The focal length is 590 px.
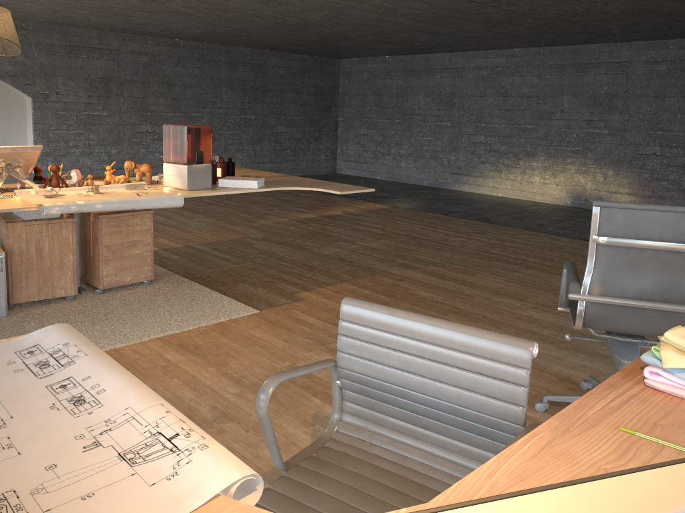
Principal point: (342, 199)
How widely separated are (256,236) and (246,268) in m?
1.25

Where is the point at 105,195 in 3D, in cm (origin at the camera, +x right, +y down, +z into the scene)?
(-153, -2, 382)

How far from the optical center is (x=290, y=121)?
12.6 meters

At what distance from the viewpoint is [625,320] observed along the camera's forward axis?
2313mm

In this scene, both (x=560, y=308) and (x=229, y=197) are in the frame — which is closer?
(x=560, y=308)

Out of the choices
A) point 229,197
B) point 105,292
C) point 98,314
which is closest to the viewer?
point 98,314

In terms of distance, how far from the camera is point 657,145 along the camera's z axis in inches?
342

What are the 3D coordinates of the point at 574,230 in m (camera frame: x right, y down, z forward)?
(2.99, 0.40, 7.61)

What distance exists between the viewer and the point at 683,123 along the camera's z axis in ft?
27.7

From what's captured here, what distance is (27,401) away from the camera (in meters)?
1.16

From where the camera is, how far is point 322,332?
3.57 metres

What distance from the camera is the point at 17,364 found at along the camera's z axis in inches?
52.0

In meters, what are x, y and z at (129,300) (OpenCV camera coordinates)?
(-1.45, 0.69, 4.01)

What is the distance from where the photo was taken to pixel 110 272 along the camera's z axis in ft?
13.5

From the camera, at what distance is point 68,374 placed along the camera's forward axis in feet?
4.16

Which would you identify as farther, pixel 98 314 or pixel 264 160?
pixel 264 160

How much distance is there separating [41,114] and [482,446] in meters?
9.52

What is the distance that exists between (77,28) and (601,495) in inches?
413

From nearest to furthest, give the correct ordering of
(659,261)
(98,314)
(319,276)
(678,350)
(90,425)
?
(90,425)
(678,350)
(659,261)
(98,314)
(319,276)

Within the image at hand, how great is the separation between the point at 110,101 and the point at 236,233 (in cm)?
497

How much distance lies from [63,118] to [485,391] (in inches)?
378

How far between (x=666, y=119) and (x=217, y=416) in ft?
27.1

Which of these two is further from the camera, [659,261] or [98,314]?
[98,314]
